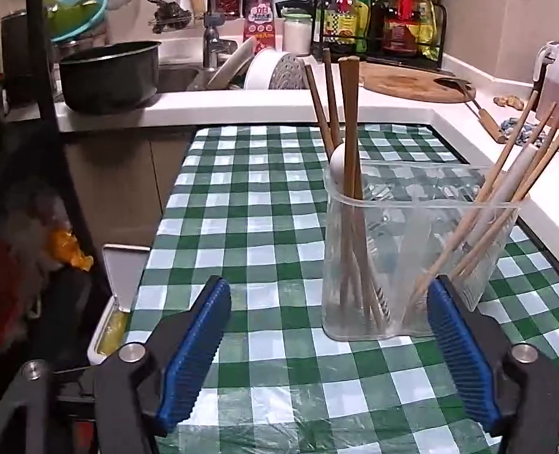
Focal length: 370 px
Question: Depth to the black pot, please. Use inches. Format: JSON
Answer: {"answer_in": 22.9}

Question: How much further from the lens than the spot at (x=31, y=106) is the sink tap at (x=212, y=32)? Use inches. Format: JSON
Answer: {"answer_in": 10.1}

Question: Give the pixel coordinates of a black shelf rack. Format: JSON
Answer: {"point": [34, 39]}

Question: So how far away from us is the green checked tablecloth at (x=271, y=205) in this picture? Use inches. Format: JSON
Answer: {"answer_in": 19.4}

